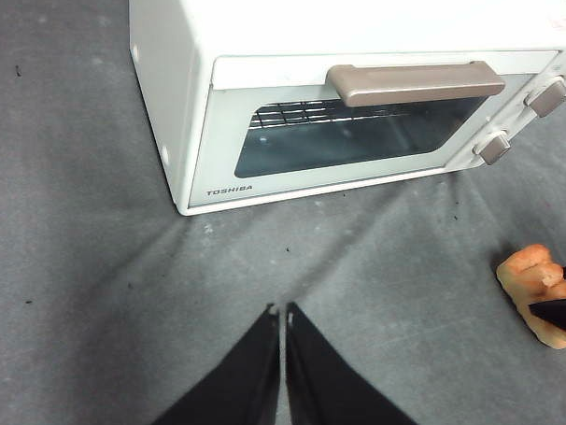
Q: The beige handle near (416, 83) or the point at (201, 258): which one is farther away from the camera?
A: the point at (201, 258)
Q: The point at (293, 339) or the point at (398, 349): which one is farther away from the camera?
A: the point at (398, 349)
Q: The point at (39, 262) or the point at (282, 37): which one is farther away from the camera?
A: the point at (39, 262)
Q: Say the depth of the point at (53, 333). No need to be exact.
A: ~31 centimetres
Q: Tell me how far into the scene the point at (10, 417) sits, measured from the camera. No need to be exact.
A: ~28 centimetres
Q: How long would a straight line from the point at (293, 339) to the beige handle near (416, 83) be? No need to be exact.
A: ~23 centimetres
